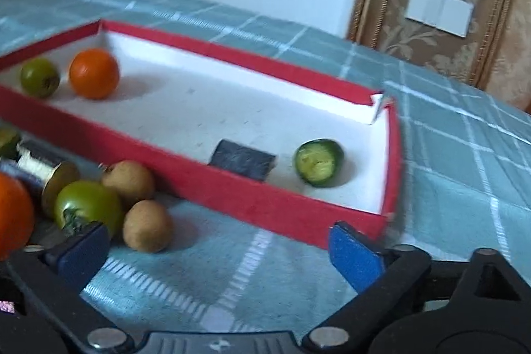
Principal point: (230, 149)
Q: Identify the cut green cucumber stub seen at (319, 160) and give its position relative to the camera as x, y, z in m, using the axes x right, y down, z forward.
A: 0.066, 0.016, 0.243
